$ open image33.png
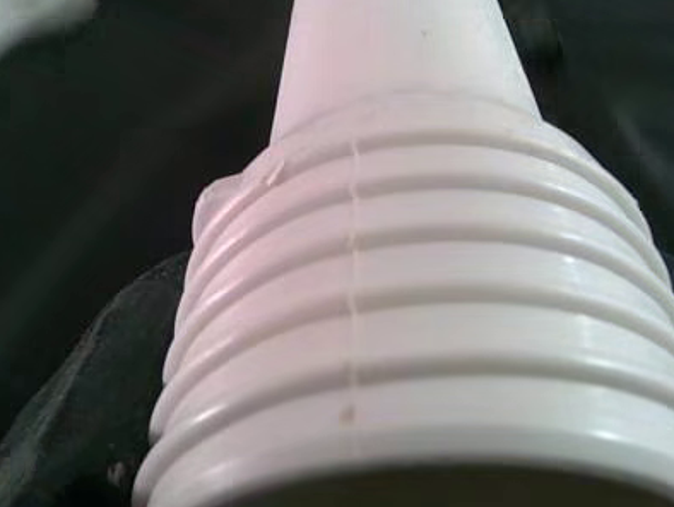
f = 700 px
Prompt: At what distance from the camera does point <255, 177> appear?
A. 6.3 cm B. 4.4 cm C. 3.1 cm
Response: A.

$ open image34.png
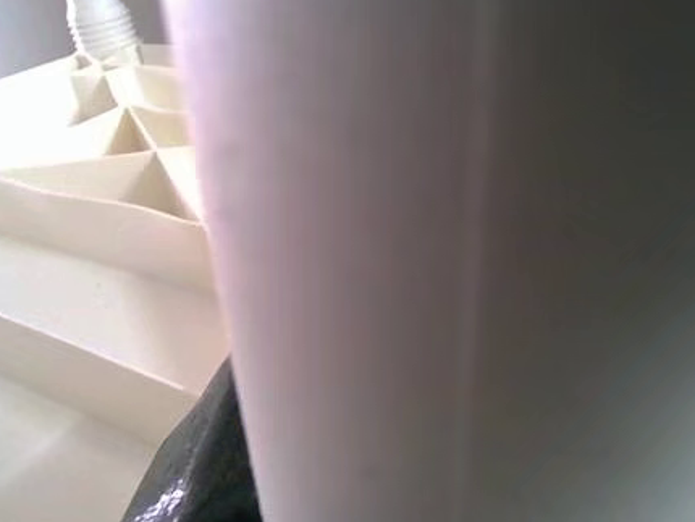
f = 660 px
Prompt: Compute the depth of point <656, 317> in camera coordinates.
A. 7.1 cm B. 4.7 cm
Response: B.

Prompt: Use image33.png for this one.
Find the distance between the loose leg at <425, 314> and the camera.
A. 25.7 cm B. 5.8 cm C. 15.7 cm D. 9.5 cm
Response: B.

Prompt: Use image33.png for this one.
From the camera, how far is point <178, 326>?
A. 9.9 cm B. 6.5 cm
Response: B.

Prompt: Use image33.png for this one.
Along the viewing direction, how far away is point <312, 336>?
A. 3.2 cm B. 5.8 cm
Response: B.

